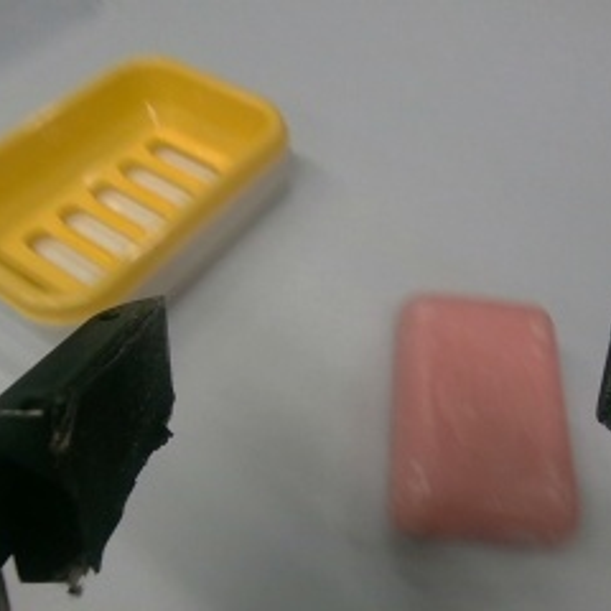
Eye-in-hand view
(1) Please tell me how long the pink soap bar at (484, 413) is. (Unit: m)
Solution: End to end, the pink soap bar at (484, 413) spans about 0.076 m.
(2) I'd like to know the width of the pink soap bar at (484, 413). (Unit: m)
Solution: The span of the pink soap bar at (484, 413) from edge to edge is 0.052 m.
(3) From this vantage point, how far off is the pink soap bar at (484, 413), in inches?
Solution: The pink soap bar at (484, 413) appears at a camera distance of 6.4 in.
